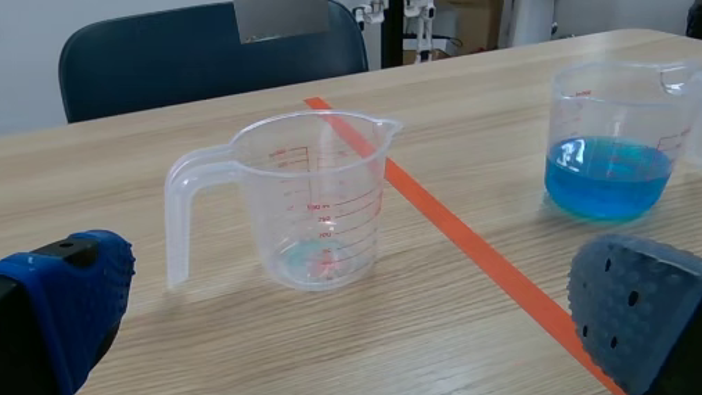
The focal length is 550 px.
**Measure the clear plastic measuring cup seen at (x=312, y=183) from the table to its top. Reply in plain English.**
Its top is 8.8 cm up.

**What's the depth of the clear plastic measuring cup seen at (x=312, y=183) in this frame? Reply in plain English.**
Roughly 29.2 cm from the viewpoint.

